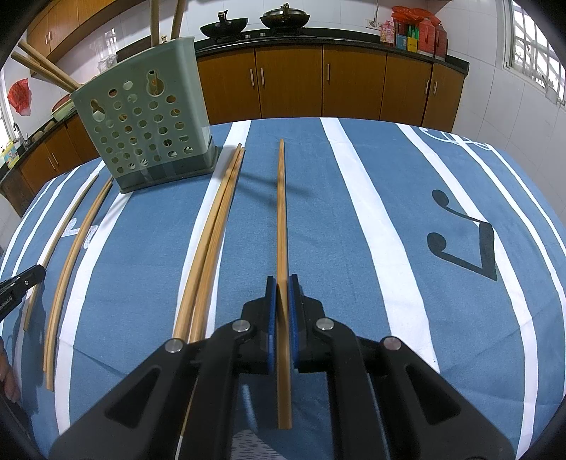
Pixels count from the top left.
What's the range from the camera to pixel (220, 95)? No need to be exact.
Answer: About 1078 mm.
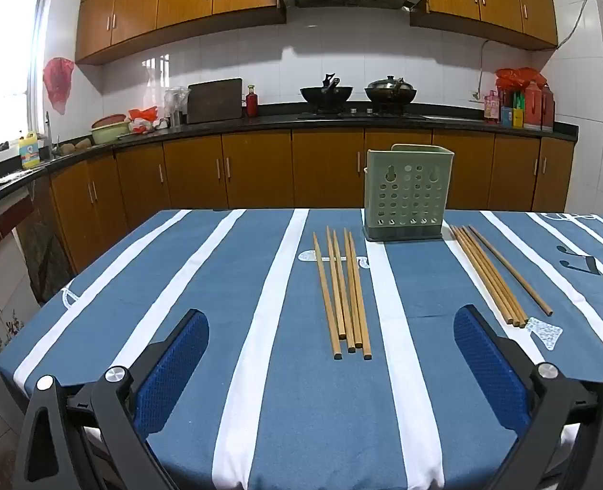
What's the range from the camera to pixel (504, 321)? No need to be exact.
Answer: About 260 mm.
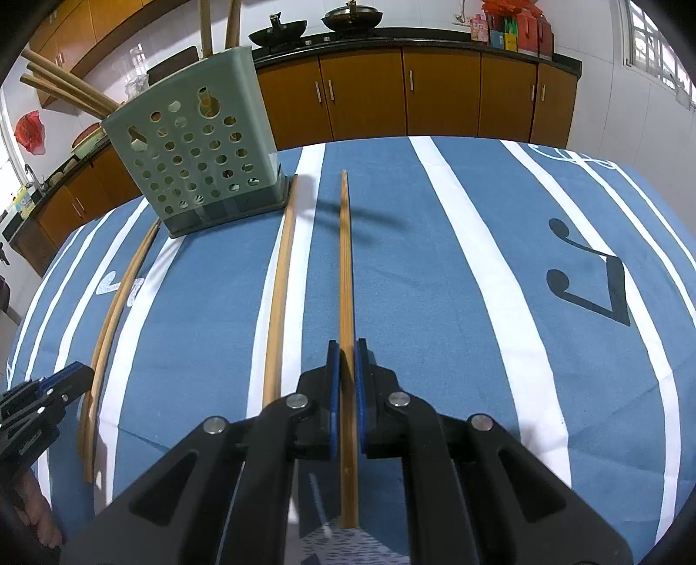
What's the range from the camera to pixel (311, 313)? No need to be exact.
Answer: About 152 mm.
